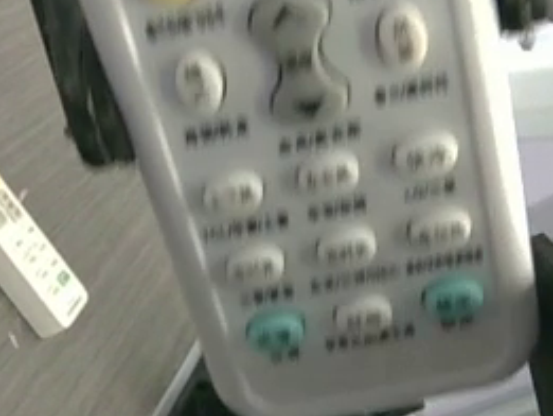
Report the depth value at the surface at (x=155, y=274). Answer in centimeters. 64.3 cm from the camera.
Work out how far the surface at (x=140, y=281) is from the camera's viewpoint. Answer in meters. Looks like 0.626 m.
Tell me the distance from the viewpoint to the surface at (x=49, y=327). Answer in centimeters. Roughly 51.4 cm from the viewpoint.
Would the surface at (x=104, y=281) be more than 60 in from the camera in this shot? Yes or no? No.
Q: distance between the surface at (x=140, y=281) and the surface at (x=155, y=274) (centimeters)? It's about 1.9 cm.
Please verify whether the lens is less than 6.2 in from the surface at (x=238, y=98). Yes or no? Yes.
